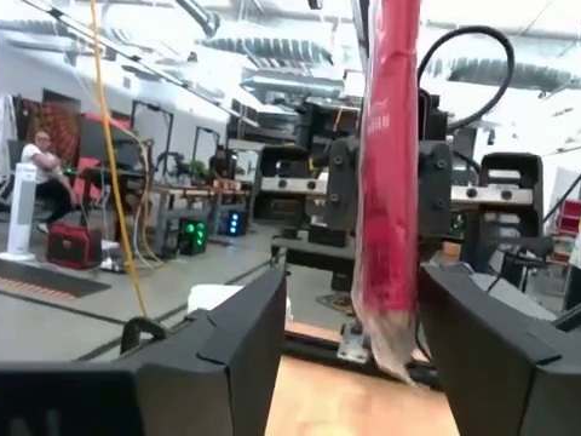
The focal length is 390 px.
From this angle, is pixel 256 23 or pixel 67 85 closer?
pixel 256 23

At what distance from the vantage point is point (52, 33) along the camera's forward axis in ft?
16.241

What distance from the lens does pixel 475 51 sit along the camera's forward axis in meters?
3.762

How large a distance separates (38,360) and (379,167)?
2634mm

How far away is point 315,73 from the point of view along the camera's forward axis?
509.2 centimetres

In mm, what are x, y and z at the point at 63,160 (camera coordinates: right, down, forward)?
(-2465, -626, 4429)

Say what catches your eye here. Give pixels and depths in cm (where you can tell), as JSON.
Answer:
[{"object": "bag", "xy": [392, 182], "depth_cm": 9.9}, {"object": "seated person", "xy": [45, 154]}]

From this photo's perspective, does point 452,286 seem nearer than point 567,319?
Yes

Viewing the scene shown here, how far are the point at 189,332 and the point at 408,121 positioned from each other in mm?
71

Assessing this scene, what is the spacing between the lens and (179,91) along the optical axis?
5.475 metres

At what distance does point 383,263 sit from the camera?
10.0 centimetres

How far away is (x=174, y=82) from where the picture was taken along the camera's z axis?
5.377m

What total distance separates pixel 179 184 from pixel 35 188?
172.5 centimetres

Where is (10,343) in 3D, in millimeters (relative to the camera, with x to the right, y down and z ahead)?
(-1604, 721, 2336)

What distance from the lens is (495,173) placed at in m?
0.242

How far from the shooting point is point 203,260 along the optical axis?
492.2 centimetres

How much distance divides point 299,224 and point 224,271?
172.00 inches

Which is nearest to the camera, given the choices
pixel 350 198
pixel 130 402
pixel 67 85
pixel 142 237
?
pixel 130 402
